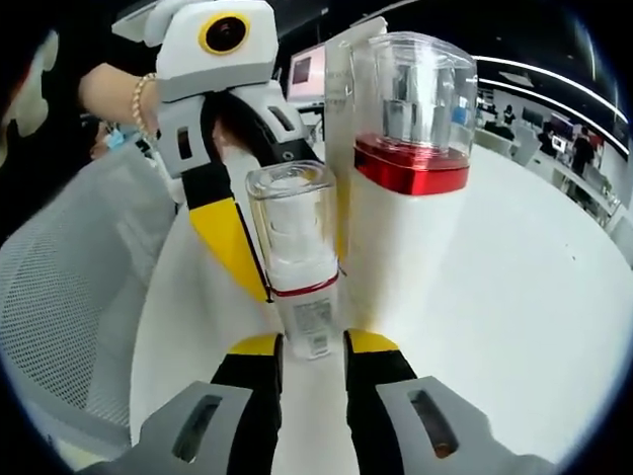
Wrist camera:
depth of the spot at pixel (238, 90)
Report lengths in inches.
4.2 inches
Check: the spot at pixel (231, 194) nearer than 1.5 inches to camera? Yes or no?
no
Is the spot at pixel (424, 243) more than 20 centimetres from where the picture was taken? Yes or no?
no
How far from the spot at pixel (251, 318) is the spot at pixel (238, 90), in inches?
6.7 inches
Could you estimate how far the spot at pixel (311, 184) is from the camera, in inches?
2.9 inches
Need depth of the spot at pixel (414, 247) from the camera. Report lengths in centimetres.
7.0 centimetres
